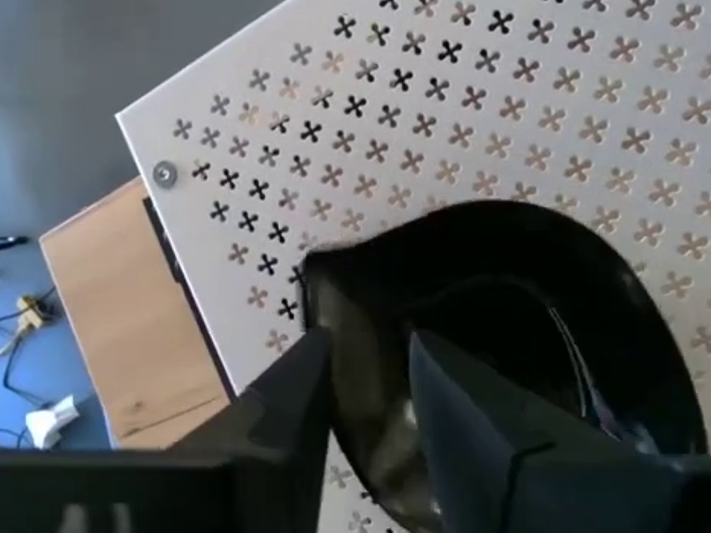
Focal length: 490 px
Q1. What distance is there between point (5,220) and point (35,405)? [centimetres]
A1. about 55.6 centimetres

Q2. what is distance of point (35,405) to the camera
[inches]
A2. about 54.9 inches

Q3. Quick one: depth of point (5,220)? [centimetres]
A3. about 140.2 centimetres

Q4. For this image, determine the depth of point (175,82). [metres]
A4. about 0.167 metres

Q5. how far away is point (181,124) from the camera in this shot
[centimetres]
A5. about 16.8 centimetres

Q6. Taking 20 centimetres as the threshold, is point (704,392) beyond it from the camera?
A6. no

